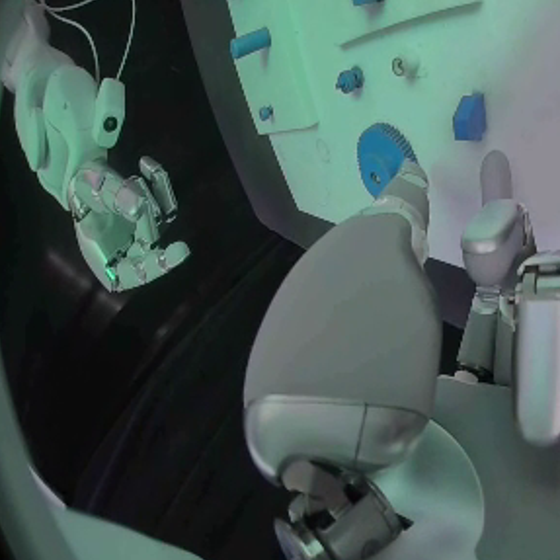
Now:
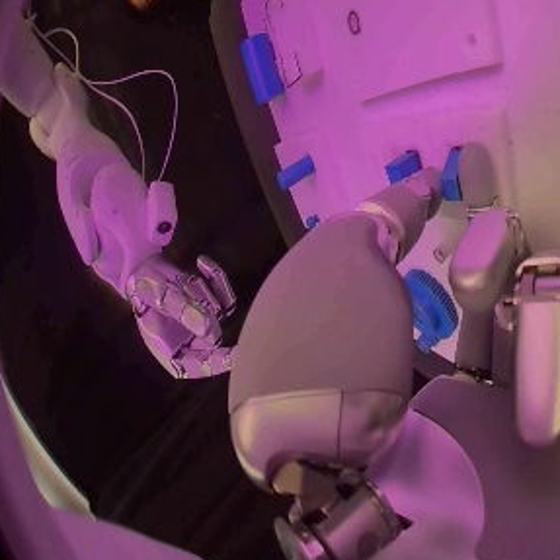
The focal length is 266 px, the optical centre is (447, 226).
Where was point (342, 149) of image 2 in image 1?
[300, 4]
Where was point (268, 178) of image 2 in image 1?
[224, 103]
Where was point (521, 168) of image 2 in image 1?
out of view
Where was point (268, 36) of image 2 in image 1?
out of view
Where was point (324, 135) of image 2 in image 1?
out of view
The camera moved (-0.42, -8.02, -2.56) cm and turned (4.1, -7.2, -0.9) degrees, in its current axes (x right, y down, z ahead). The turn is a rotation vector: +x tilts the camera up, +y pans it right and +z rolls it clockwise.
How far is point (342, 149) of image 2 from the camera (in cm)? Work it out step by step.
Match in image 1: (300, 4)
Lens distortion: too large to triangulate
Depth ~ 21.8 cm
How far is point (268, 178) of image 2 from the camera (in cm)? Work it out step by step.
Match in image 1: (224, 103)
Lens distortion: too large to triangulate
Depth ~ 44.1 cm
